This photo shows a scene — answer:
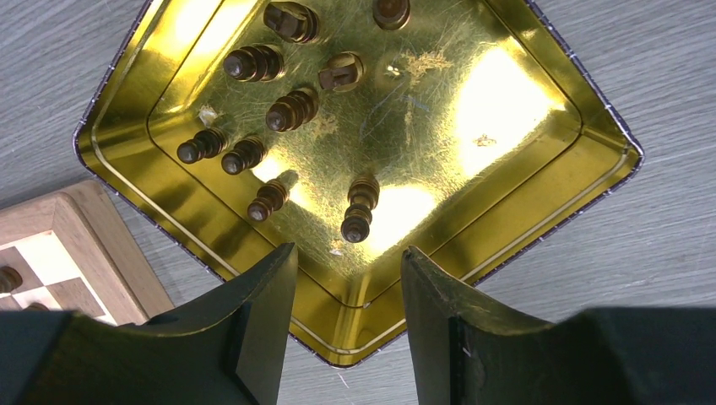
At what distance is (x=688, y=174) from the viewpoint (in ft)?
0.59

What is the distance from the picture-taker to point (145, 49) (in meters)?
0.15

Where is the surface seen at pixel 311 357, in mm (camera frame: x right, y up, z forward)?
(-31, -109, 263)

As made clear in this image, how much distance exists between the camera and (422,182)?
0.20 meters

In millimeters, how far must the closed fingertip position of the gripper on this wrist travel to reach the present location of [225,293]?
65

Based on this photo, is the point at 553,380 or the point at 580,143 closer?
the point at 553,380

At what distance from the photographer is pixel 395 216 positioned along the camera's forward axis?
207 millimetres

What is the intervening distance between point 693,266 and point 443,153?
154mm

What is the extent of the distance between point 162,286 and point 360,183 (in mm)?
165

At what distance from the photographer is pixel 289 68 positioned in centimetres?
18.2

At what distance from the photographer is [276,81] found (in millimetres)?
185

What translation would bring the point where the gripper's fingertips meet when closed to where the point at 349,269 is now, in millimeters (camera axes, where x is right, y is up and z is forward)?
(0, -20, 76)

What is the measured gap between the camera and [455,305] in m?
0.08

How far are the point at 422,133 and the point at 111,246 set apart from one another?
19.9 cm

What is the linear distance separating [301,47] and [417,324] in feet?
0.46

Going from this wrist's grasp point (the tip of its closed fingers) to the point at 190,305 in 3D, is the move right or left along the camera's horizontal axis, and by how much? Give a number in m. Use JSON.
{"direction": "left", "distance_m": 0.035}

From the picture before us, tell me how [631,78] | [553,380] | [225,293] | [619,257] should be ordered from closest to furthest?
[553,380] → [225,293] → [631,78] → [619,257]

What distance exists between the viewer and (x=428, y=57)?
17.1cm

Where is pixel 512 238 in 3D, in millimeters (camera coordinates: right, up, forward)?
(70, -14, 160)

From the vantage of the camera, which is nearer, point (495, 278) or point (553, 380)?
point (553, 380)

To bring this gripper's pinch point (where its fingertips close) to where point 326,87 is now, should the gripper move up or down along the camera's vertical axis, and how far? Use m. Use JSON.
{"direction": "up", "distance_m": 0.066}

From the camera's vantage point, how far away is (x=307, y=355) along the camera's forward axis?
263mm

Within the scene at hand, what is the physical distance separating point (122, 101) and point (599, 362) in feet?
0.63

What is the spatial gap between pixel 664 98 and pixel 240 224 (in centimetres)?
22.6

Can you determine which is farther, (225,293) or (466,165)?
(466,165)

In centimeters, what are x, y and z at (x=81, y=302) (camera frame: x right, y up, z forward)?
(-17.8, -6.3, 23.6)

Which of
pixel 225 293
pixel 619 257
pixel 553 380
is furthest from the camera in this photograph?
pixel 619 257
